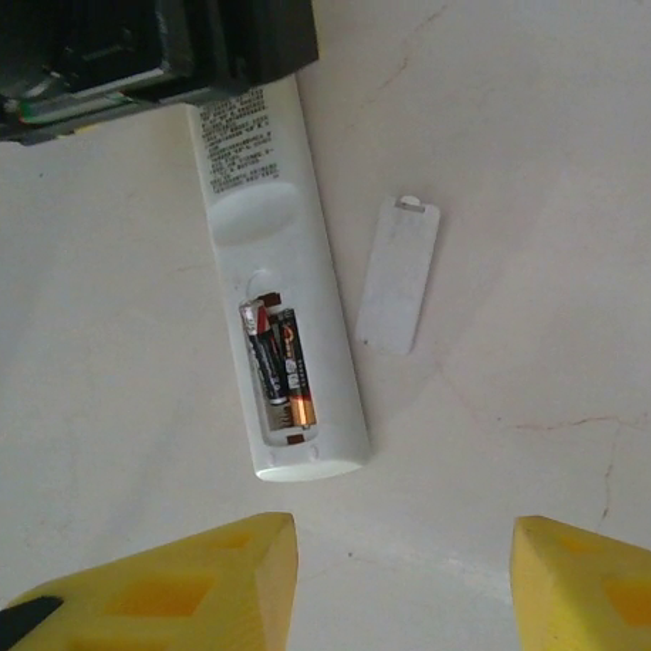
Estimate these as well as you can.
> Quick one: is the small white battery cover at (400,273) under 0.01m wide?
No.
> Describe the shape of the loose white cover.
It is a flat, narrow rectangle with a small tab at one end.
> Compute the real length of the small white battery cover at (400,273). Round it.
About 0.06m.
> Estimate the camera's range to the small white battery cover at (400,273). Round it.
About 0.22m.
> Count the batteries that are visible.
Two batteries
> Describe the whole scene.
A white remote control lies face down on a pale, cracked surface with its battery compartment open and batteries visible inside. Its loose white cover lies to the right. Yellow gripper fingers show at the bottom, and a dark device blocks the upper left corner.
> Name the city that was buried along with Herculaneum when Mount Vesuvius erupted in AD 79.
The city was Pompeii.
